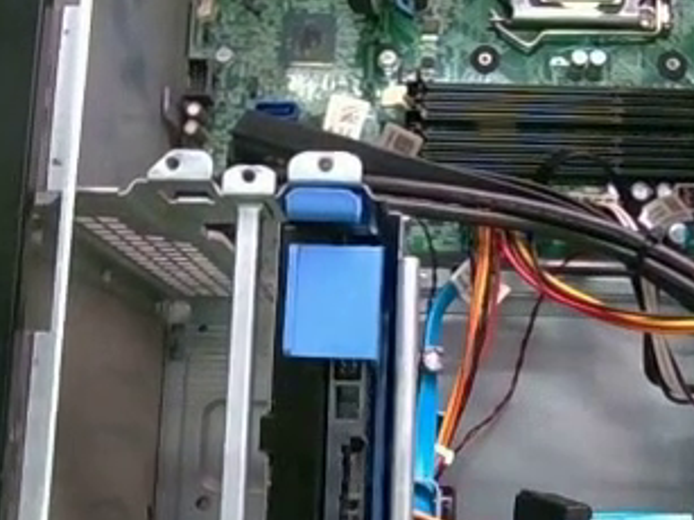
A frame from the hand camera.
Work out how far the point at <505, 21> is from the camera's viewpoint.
The point at <505, 21> sits about 36.8 cm away.
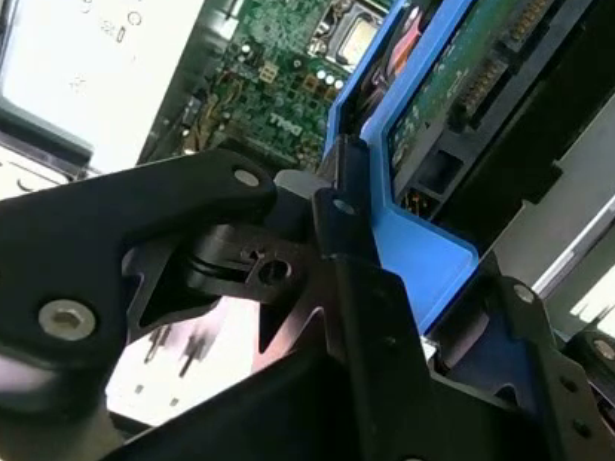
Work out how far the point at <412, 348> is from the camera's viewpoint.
The point at <412, 348> sits about 8.4 cm away.
